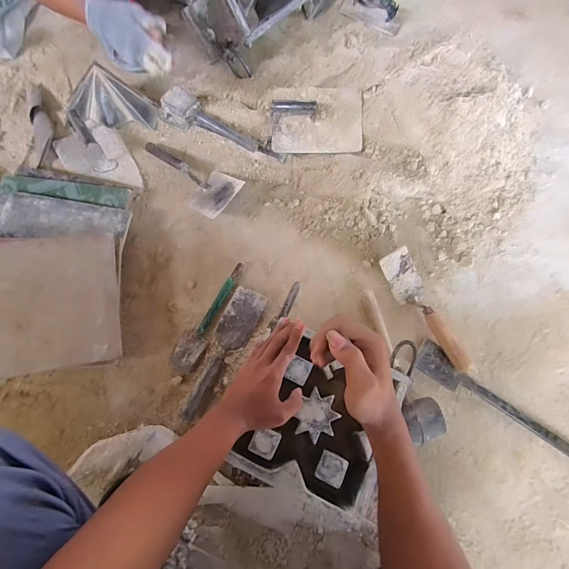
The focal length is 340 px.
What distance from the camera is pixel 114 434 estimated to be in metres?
0.62

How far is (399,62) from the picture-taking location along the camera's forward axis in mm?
802

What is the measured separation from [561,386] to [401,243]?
0.43 meters

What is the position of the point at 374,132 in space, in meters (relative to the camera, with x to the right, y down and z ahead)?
(0.206, -0.348, 0.777)

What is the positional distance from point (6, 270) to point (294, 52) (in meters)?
0.85

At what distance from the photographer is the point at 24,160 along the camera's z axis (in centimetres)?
78.4

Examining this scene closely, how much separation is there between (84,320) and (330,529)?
564 millimetres

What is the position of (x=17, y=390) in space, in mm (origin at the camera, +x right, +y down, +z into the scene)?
(-489, 194, 624)

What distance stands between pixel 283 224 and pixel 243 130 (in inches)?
10.60

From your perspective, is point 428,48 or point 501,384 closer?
point 501,384

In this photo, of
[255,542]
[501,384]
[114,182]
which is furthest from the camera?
[114,182]

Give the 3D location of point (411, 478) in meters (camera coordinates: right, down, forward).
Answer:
(0.121, 0.185, 0.324)

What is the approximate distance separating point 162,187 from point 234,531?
709mm

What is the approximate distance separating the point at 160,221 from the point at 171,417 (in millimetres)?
420

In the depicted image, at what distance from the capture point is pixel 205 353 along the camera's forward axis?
66.9cm

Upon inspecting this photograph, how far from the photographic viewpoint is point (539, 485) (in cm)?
62.2

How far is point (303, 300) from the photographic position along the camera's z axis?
2.347 ft

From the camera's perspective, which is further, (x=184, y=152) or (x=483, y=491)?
(x=184, y=152)

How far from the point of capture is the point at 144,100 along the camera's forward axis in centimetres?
82.5

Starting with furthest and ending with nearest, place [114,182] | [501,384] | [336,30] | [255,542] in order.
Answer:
[336,30], [114,182], [501,384], [255,542]

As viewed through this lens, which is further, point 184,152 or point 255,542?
point 184,152

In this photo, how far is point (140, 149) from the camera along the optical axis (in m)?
0.82

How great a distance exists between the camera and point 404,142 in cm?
75.3
